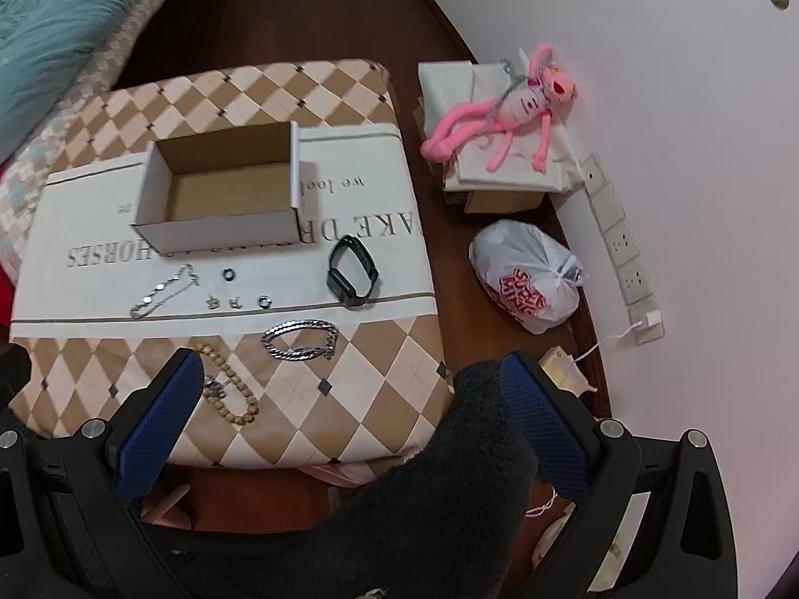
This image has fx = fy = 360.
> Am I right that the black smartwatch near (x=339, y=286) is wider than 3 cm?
yes
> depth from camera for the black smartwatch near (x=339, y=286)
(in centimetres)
Depth: 34.5 cm.
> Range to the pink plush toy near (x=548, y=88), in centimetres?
It's about 66.8 cm away.
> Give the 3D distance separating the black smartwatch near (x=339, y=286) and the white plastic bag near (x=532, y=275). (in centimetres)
The distance is about 51.7 cm.
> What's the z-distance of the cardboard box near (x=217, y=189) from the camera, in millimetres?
That's 419 mm.
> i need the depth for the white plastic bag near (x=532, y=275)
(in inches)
About 26.9 in.
